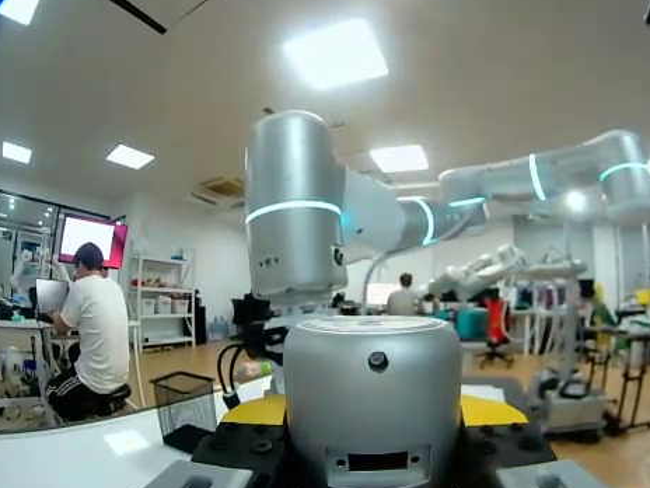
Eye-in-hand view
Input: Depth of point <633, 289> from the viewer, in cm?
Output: Roughly 250.5 centimetres.
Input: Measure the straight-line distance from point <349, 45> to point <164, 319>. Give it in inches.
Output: Roughly 187.5 inches.
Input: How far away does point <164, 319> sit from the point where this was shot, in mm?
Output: Roughly 4469 millimetres.
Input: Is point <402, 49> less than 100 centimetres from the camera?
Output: No.
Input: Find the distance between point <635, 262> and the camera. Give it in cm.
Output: Roughly 252.5 centimetres.
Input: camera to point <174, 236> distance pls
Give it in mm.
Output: Roughly 4886 millimetres.
